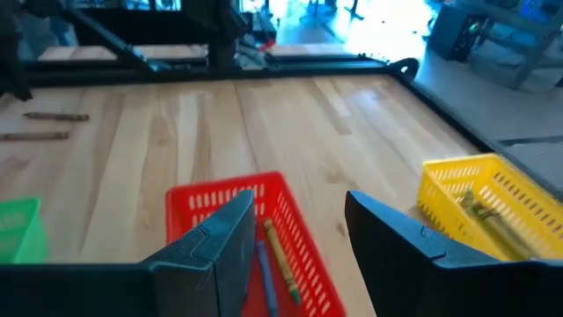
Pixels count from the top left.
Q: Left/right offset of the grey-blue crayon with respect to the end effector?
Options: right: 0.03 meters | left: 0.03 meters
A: left: 0.03 meters
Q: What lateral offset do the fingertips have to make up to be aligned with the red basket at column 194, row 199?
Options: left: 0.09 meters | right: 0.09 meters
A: left: 0.09 meters
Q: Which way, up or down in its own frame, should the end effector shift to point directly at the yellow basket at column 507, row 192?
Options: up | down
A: down
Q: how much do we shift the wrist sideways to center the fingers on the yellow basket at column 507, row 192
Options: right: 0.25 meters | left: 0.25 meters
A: right: 0.25 meters
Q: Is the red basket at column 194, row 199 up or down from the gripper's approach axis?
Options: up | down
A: down
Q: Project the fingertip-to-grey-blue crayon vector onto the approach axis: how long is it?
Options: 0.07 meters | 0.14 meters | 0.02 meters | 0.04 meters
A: 0.14 meters
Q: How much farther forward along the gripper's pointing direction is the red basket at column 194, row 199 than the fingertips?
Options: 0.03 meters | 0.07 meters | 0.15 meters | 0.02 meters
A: 0.15 meters
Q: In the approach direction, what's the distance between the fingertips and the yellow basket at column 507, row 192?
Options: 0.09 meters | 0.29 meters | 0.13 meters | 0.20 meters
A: 0.20 meters
